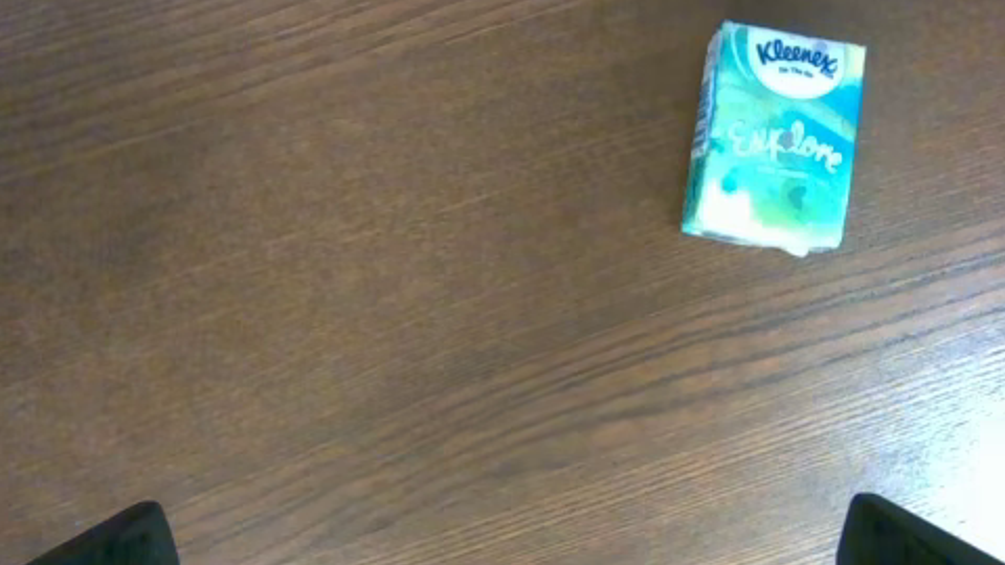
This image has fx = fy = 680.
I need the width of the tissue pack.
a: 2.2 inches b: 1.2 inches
a
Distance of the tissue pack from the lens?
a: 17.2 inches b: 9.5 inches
b
